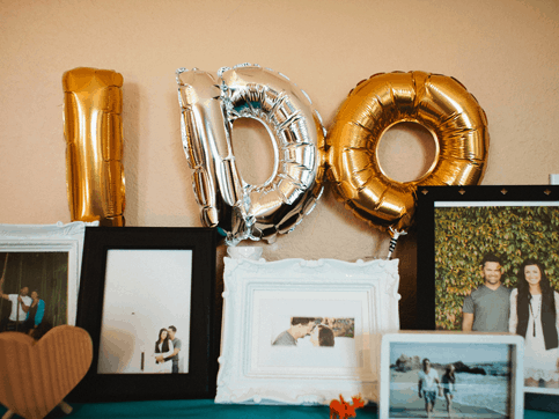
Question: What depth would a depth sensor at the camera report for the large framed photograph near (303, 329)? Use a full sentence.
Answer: The distance from the camera to the large framed photograph near (303, 329) is 57.2cm.

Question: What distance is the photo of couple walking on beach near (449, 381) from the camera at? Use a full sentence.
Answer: The photo of couple walking on beach near (449, 381) sits 50.3cm from the camera.

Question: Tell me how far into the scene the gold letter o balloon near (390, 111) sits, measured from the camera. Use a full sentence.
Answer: The gold letter o balloon near (390, 111) has a depth from the camera of 65.6cm.

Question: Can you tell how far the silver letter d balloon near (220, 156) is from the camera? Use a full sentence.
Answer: From the look of it, the silver letter d balloon near (220, 156) is 63.1cm from the camera.

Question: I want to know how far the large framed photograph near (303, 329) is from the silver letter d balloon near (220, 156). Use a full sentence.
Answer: The distance of the large framed photograph near (303, 329) from the silver letter d balloon near (220, 156) is about 28.4cm.

